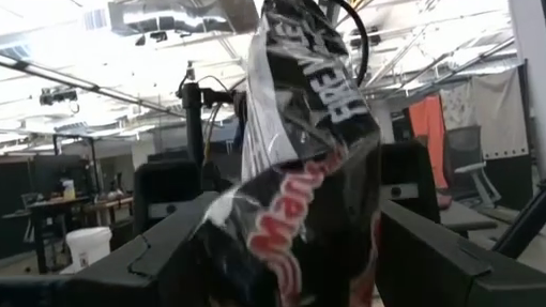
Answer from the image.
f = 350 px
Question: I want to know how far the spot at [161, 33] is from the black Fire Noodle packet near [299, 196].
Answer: 4.1 m.

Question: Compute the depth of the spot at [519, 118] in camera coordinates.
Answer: 3.7 m.

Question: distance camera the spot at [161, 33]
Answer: 3.8 m.

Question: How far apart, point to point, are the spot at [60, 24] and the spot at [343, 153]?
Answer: 4.4 m.

